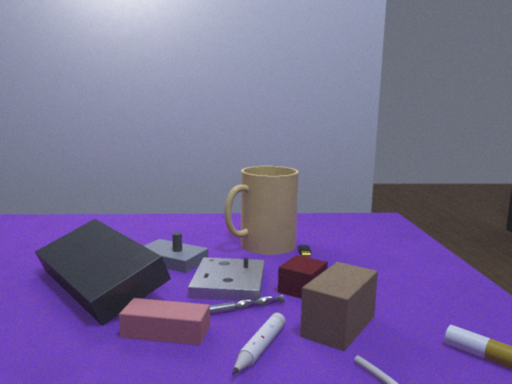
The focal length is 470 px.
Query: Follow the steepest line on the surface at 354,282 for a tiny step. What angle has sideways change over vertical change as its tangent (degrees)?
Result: approx. 90 deg
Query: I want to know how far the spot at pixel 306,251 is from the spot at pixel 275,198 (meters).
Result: approx. 0.090 meters
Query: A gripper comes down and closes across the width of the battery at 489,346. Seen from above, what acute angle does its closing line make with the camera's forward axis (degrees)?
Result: approx. 44 deg
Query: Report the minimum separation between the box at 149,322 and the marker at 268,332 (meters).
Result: approx. 0.044 meters
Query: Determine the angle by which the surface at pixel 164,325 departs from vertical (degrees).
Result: approx. 0 deg
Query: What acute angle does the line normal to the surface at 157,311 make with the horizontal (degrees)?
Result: approx. 90 deg
